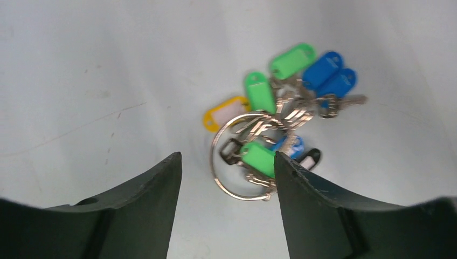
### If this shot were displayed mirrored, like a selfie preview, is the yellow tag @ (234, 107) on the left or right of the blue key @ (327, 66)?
right

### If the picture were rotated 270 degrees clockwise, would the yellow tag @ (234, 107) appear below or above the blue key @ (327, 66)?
below

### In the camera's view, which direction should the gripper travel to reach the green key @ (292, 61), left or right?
right

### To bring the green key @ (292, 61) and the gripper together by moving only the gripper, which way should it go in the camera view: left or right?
right

